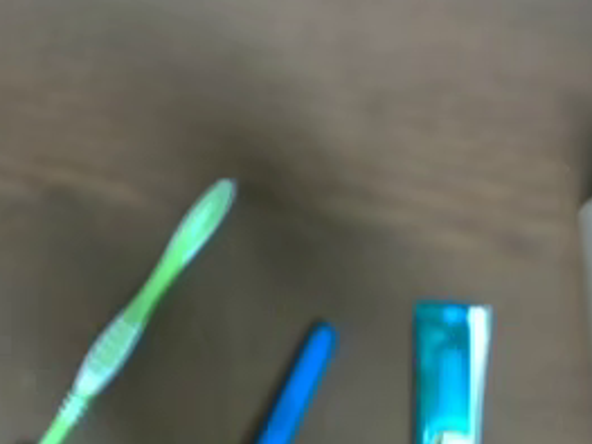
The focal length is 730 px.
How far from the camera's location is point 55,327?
312 mm

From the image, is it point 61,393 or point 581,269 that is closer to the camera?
point 61,393

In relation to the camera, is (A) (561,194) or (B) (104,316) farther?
(A) (561,194)

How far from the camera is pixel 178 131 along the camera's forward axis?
360 mm

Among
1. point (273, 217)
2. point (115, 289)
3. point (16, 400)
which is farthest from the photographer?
point (273, 217)

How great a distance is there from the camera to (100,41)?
37.4cm

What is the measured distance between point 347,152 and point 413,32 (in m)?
0.09

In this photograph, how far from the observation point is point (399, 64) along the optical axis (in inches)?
15.64

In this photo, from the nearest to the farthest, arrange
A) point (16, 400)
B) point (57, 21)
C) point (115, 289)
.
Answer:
point (16, 400) < point (115, 289) < point (57, 21)

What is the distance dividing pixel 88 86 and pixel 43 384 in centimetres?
14.8

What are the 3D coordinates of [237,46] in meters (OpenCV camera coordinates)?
(-0.031, -0.091, 0.386)

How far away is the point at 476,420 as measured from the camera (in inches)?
12.26

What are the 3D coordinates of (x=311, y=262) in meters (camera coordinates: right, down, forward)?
(0.007, 0.019, 0.343)

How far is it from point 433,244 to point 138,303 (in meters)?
0.14

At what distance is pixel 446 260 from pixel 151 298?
14.1cm

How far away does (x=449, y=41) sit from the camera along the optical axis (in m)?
0.41

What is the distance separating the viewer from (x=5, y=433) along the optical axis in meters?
0.29

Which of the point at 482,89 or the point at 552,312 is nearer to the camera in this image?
the point at 552,312

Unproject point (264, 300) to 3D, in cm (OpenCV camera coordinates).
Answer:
(-1.5, 3.6, 33.2)

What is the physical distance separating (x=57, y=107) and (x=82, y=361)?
127 mm

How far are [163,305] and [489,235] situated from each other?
16.2cm

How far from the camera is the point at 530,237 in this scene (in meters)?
0.37

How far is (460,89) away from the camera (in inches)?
15.60
